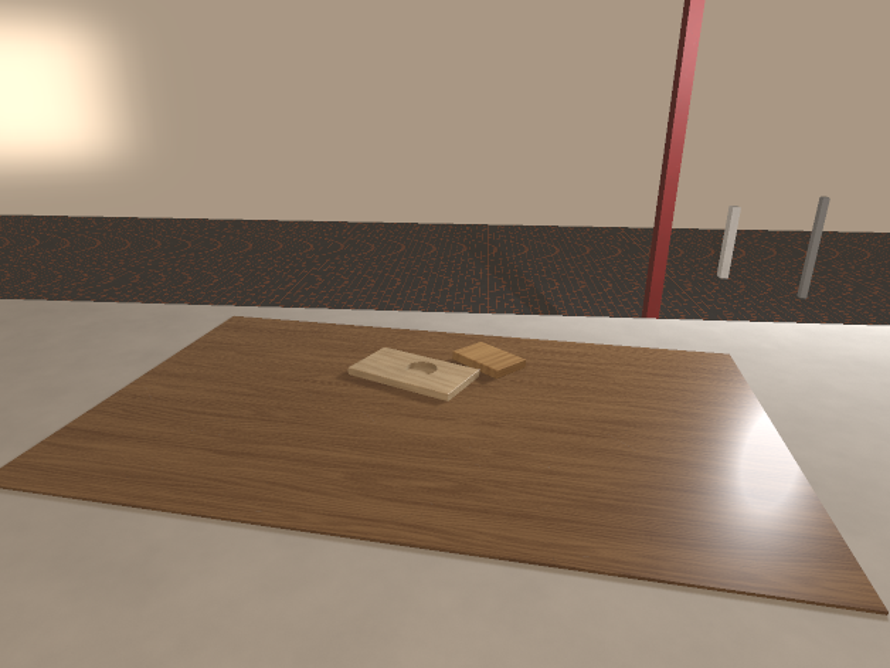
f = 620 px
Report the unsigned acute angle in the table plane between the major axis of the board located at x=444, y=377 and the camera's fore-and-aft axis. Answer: 61 deg
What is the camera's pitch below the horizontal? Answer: 21 deg
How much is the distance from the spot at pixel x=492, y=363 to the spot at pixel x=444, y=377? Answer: 2.5 in
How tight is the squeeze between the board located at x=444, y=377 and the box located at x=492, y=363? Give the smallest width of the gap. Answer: 0.3 in
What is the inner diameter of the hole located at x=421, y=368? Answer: 1.4 in
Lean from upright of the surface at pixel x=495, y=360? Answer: 89 deg
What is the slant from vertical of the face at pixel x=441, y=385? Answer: 88 deg
